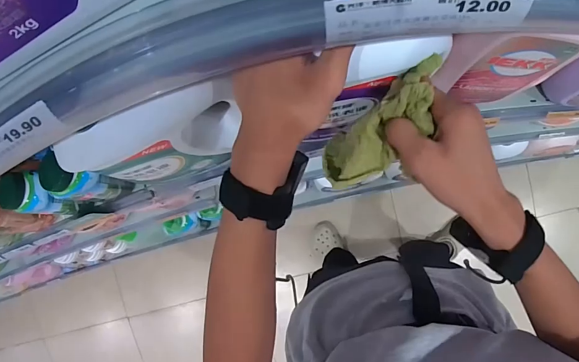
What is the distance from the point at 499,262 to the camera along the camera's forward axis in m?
0.276

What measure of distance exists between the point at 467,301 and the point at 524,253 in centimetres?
17.9

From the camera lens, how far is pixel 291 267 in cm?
144.1

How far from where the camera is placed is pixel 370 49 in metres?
0.275

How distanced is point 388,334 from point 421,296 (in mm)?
80

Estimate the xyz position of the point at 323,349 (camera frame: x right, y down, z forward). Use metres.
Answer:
(0.033, 0.191, 0.403)

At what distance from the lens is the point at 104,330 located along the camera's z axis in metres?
1.456

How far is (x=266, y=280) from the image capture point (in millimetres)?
320

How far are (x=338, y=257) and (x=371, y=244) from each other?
0.202 m

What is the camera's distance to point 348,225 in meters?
1.411

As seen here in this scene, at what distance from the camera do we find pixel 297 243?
4.716 feet

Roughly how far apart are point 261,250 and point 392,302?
0.204 metres

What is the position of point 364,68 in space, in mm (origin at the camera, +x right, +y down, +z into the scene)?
(56, -91, 292)

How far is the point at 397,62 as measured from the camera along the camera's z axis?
30.2cm

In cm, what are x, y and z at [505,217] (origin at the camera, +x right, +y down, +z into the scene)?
(16.9, 2.4, 26.5)

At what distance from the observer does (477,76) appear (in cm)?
37.2
